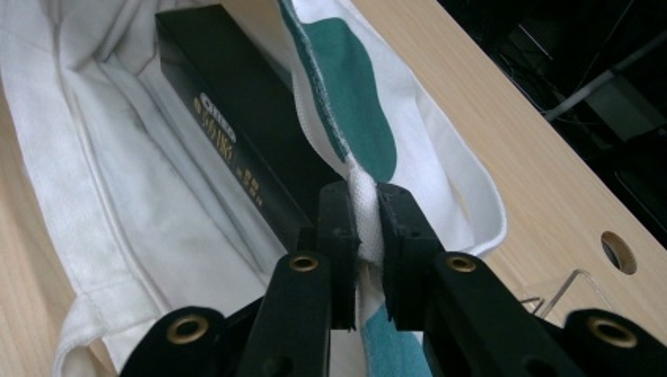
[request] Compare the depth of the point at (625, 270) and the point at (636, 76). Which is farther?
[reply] point at (636, 76)
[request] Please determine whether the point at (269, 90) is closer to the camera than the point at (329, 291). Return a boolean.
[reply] false
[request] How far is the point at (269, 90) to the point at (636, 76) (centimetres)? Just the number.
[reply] 161.4
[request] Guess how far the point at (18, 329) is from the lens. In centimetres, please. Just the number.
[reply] 16.8
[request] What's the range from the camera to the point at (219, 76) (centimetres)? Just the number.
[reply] 21.4
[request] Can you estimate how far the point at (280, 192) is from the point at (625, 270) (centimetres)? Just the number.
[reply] 41.2
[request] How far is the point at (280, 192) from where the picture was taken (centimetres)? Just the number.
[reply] 20.0
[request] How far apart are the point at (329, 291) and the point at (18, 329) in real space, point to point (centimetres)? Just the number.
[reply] 19.4
